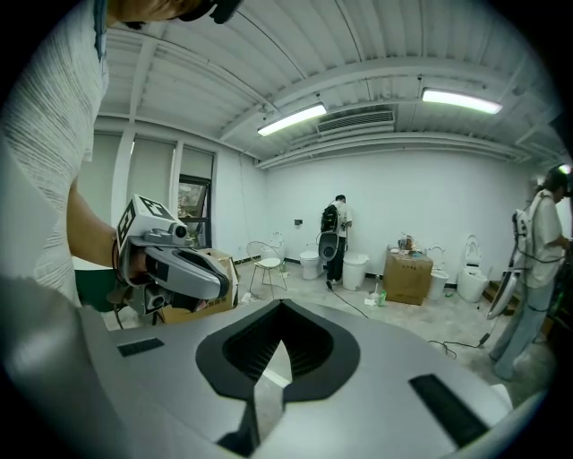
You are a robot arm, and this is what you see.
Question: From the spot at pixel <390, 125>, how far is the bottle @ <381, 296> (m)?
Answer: Around 2.46 metres

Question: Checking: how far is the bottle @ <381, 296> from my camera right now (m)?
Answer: Around 1.38 metres

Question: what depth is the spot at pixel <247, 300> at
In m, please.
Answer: Around 1.56 metres

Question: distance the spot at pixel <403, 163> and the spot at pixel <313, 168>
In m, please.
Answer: Around 1.77 metres

